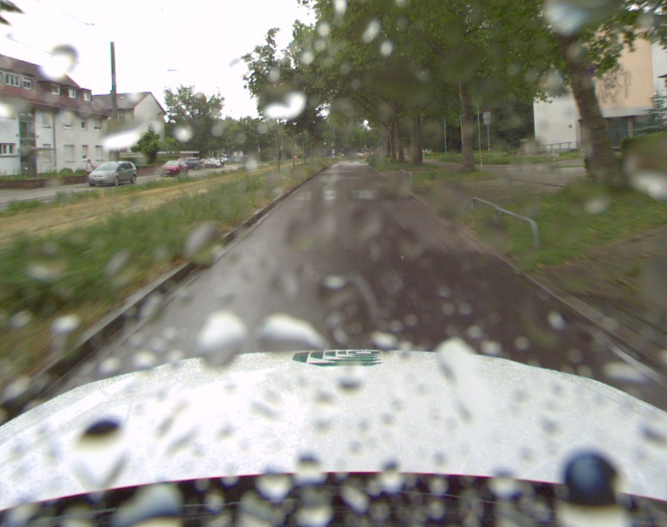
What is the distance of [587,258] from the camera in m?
7.13

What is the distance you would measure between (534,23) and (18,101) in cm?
3703

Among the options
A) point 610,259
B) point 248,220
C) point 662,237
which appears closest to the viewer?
point 610,259

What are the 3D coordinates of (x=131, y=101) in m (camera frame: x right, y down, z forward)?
(-29.47, -22.96, 73.92)

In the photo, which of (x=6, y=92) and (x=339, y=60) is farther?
(x=6, y=92)

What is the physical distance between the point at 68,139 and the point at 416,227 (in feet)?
145

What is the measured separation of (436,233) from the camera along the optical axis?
988cm

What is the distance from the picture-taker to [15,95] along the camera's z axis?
37607 millimetres

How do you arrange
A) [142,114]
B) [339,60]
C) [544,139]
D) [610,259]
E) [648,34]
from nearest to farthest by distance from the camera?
[610,259], [648,34], [339,60], [544,139], [142,114]

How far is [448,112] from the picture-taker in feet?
156

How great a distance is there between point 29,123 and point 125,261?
41648 millimetres

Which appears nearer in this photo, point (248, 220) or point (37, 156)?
point (248, 220)

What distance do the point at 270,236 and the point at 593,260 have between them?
5.37 metres

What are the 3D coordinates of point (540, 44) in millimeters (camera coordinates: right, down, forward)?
(7567, -7843, 18406)

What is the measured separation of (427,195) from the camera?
1667 centimetres

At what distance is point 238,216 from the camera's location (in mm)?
10733

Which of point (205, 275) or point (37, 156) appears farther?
point (37, 156)

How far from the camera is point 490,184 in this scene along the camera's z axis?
19.7 meters

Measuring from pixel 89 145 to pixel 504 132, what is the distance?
5374 centimetres

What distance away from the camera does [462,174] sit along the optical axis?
2497cm

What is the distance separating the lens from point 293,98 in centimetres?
2935

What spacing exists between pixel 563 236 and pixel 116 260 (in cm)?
644

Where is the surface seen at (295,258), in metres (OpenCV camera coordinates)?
(-0.56, -0.10, 7.82)
